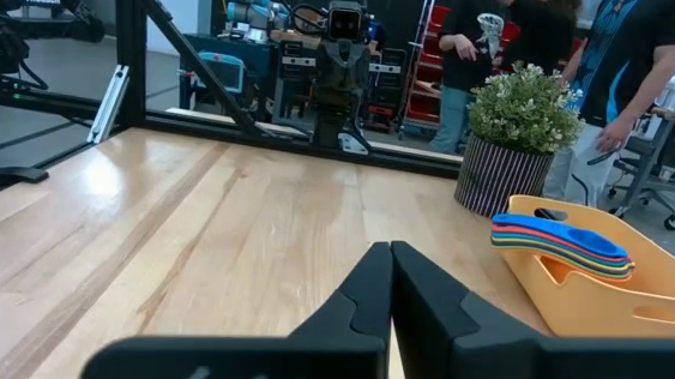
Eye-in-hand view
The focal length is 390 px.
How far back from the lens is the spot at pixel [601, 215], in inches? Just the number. 18.8
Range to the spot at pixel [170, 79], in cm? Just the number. 453.4
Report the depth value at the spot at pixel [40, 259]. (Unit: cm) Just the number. 34.8
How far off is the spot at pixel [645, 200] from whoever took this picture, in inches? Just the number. 138.4
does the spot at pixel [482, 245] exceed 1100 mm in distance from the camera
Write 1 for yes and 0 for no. 0
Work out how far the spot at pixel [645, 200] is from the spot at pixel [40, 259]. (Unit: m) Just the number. 4.478
